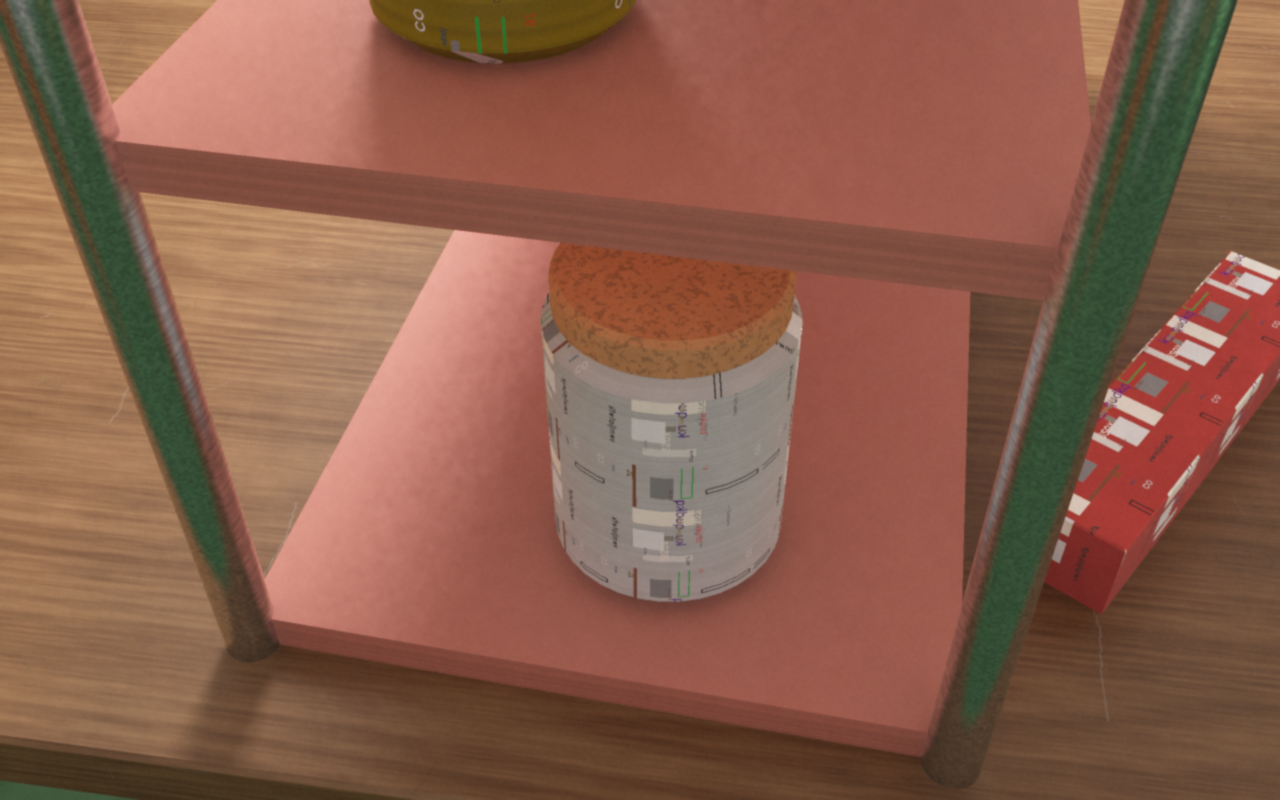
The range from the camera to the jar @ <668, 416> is 38.2 cm.
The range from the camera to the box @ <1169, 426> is 48.4 cm.
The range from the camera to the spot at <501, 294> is 58.1 cm.
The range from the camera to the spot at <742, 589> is 45.4 cm.
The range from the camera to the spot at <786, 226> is 29.1 cm.
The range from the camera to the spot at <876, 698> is 42.0 cm.
